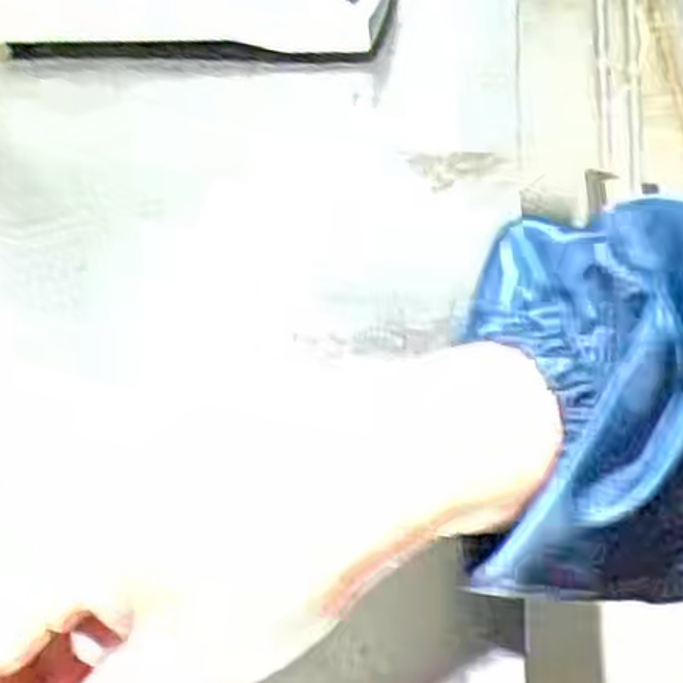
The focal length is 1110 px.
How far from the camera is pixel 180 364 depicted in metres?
0.717

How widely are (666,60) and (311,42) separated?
114.9cm

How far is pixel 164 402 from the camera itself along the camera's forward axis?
0.717 metres

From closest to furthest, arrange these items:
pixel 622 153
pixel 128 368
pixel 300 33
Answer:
pixel 300 33, pixel 128 368, pixel 622 153

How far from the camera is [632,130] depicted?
5.625 feet

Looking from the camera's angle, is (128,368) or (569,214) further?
(569,214)

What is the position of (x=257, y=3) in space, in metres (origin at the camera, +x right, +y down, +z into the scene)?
(-0.049, -0.193, 0.632)

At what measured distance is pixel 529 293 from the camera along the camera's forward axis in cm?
34.1

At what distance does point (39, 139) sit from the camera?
27.07 inches

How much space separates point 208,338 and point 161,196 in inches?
3.73

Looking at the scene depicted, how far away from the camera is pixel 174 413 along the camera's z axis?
71.7 cm

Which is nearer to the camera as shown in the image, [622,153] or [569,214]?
[569,214]

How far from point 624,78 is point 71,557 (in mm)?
1279

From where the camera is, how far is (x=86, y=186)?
695 millimetres

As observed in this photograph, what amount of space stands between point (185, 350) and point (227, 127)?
14.4cm

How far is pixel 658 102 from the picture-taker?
1650 mm

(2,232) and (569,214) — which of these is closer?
(2,232)

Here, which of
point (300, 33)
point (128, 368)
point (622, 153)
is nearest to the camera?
point (300, 33)

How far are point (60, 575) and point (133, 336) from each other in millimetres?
152

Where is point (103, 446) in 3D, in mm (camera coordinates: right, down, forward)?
(-148, 65, 712)

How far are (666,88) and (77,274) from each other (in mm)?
1219

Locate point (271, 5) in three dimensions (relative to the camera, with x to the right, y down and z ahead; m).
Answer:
(-0.041, -0.193, 0.632)

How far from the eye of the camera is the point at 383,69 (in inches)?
25.95
